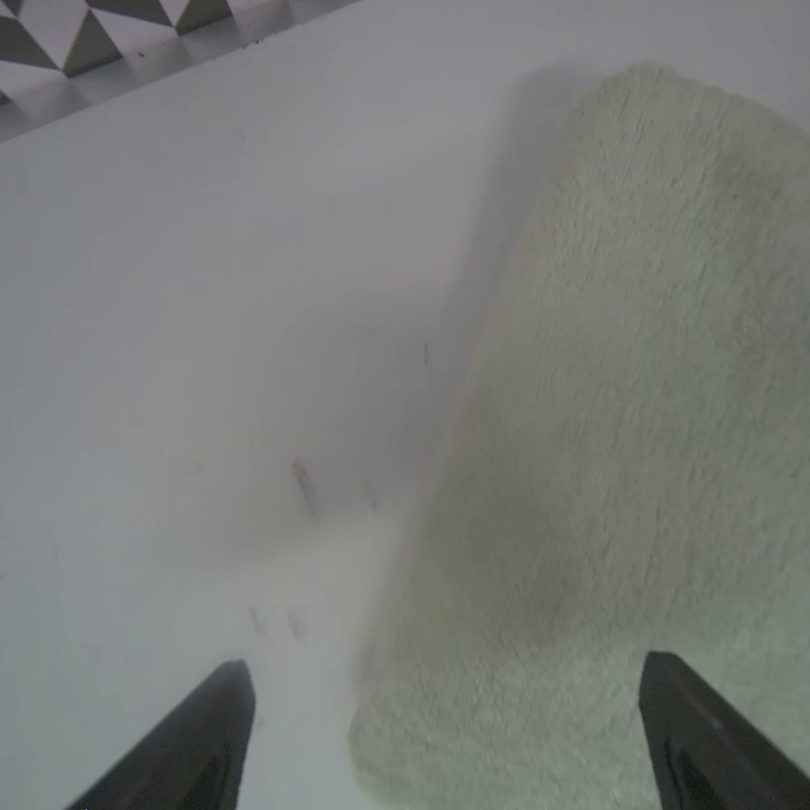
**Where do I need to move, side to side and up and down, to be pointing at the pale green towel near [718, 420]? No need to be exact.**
98 mm right and 20 mm up

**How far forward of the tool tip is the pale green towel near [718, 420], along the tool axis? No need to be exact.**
approximately 70 mm

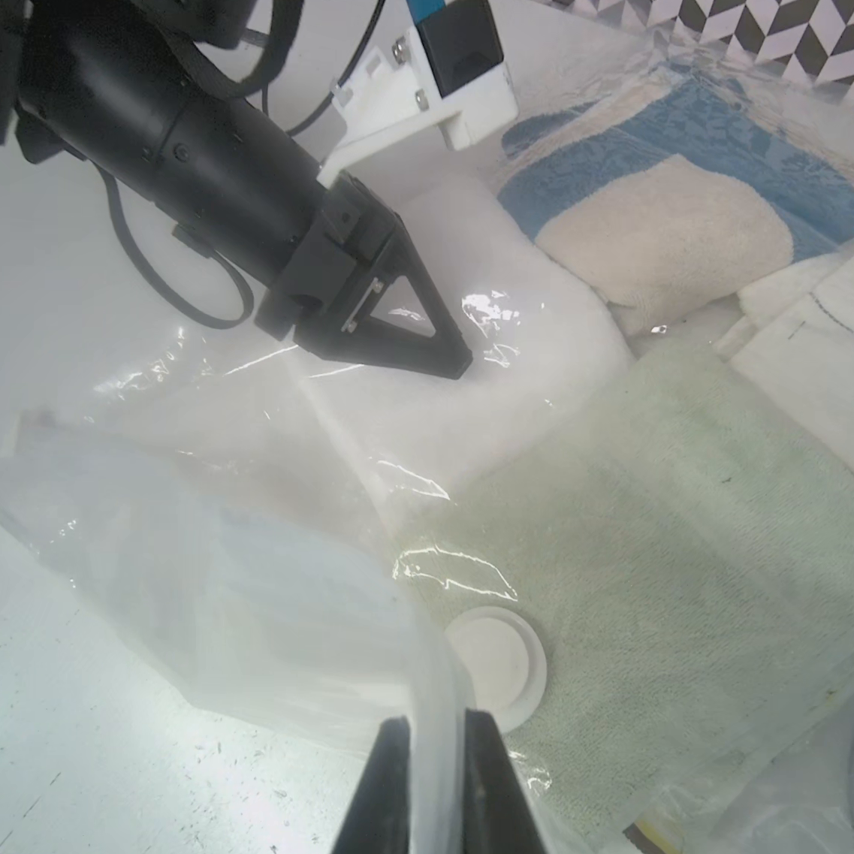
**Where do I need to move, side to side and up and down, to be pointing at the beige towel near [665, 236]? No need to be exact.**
169 mm right and 52 mm up

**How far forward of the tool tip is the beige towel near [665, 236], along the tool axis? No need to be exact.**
approximately 278 mm

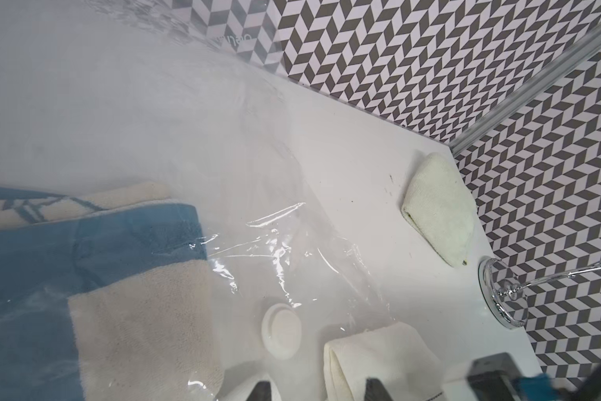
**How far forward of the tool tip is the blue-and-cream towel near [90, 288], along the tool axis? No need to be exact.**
approximately 100 mm

